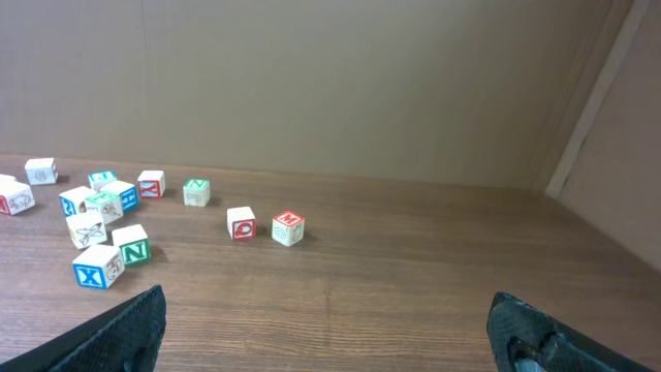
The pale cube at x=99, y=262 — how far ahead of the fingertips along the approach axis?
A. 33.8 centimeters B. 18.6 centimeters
B. 18.6 centimeters
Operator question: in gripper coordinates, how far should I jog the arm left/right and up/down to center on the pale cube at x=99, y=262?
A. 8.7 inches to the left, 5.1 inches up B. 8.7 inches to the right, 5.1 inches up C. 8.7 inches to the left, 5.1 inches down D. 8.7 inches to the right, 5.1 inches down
C. 8.7 inches to the left, 5.1 inches down
